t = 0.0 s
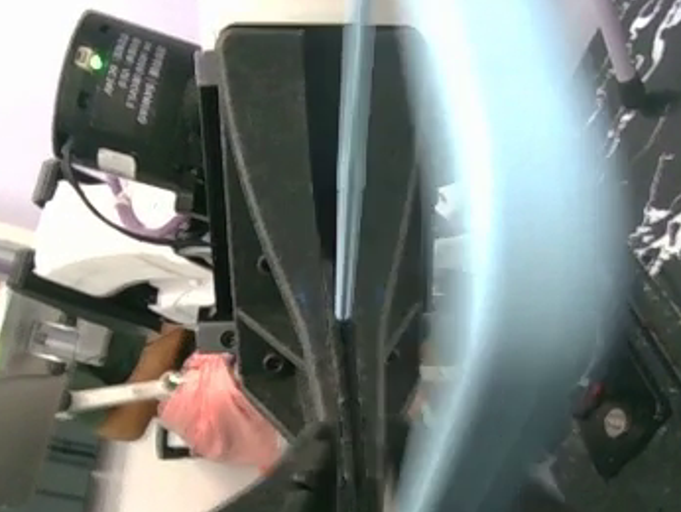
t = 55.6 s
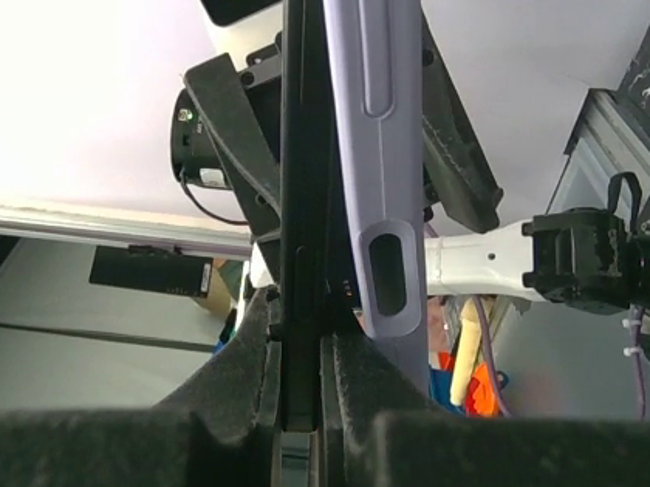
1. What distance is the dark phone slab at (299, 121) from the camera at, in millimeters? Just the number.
94
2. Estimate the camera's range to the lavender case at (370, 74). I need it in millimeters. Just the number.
83
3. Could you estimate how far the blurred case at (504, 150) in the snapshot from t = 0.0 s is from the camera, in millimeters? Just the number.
59
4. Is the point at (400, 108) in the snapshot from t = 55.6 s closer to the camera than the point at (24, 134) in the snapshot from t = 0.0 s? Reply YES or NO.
YES
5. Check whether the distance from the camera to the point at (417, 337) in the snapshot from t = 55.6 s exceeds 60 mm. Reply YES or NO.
YES
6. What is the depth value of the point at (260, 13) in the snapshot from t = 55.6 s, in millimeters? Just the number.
269
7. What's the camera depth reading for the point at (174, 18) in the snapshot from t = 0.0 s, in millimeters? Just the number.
706
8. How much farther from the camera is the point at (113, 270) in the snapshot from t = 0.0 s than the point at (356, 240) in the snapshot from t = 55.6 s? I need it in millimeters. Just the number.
398
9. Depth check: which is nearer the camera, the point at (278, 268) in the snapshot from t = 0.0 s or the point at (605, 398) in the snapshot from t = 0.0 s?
point at (278, 268) in the snapshot from t = 0.0 s
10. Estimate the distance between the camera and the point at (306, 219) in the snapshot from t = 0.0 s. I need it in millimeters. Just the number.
190
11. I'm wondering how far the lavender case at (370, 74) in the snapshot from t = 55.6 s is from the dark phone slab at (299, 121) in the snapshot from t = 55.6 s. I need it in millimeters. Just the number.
16
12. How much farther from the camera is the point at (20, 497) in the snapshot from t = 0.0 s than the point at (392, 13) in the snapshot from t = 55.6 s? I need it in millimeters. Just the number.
943
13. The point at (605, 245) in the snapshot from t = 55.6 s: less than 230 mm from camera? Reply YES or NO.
NO
